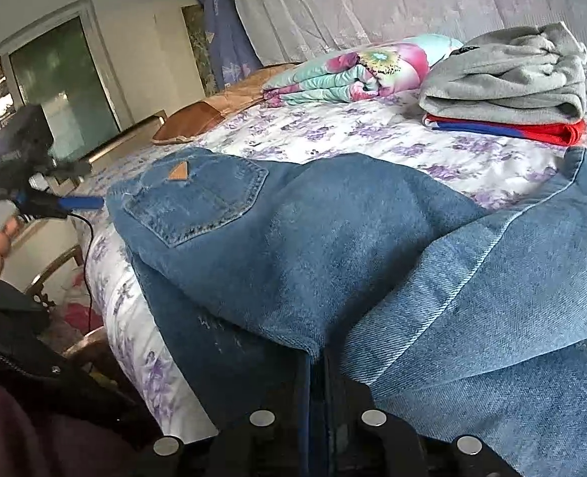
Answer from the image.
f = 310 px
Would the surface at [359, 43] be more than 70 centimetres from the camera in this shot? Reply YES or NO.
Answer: YES
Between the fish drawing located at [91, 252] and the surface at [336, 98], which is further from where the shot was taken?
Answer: I don't see a fish drawing.
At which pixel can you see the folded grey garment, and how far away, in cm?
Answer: [509, 73], 26.3 centimetres
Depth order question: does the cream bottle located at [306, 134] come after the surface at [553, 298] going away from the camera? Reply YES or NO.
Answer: I can't find the cream bottle in this picture.
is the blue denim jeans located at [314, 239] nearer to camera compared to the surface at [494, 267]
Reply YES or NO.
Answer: NO
